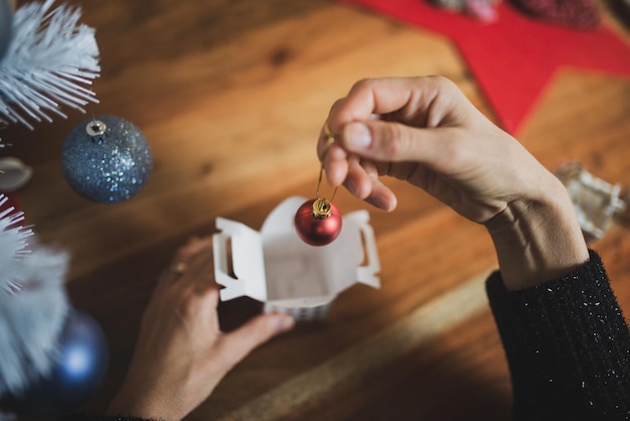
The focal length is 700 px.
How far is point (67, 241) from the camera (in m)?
0.529
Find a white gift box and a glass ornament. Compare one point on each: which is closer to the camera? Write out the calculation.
White gift box: at (293, 261), depth ≈ 51.4 cm
Glass ornament: at (319, 211), depth ≈ 43.1 cm
Comparison: 43.1 < 51.4
Closer to the camera: glass ornament
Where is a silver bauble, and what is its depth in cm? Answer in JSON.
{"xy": [106, 159], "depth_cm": 41.9}
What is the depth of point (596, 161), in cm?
62.7
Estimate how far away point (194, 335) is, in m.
0.472
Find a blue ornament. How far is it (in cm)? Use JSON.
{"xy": [68, 371], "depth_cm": 43.6}
